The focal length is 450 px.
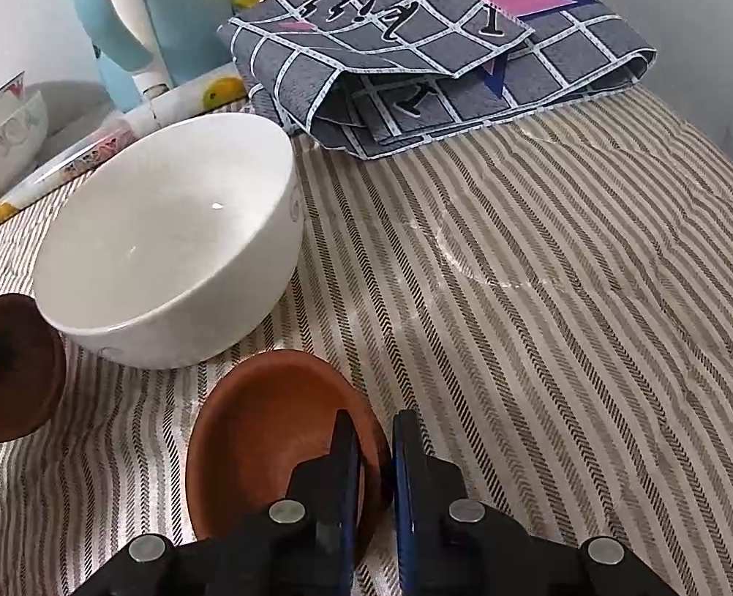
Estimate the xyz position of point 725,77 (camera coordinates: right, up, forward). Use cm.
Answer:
(31.0, 19.5, 26.3)

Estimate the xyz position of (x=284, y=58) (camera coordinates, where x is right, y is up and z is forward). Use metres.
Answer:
(-0.046, 0.133, 0.222)

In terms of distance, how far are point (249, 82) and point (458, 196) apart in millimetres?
170

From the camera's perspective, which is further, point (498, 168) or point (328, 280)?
point (498, 168)

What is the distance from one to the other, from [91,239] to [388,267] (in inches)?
5.52

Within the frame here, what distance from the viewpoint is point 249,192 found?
0.19m

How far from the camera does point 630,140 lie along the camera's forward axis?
220 millimetres

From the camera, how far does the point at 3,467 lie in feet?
0.55

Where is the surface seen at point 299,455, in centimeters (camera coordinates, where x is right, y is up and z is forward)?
(-1.9, -4.5, 12.3)

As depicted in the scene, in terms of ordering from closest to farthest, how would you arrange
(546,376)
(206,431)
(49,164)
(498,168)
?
(206,431) → (546,376) → (498,168) → (49,164)

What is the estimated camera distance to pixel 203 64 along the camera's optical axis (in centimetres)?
34.1

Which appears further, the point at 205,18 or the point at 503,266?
the point at 205,18

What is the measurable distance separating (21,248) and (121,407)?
0.739 ft

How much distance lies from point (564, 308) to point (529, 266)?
2.5cm

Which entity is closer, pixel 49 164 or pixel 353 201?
pixel 353 201

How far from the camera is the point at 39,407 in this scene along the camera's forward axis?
160mm

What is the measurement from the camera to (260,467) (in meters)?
0.12

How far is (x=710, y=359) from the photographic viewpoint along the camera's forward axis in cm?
13.6

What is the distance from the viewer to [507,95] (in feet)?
0.82

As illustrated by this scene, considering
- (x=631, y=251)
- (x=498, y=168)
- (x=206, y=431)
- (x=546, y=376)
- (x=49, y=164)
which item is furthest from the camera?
(x=49, y=164)

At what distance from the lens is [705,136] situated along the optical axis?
0.704 feet

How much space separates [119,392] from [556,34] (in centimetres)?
33.4

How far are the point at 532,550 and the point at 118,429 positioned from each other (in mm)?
167
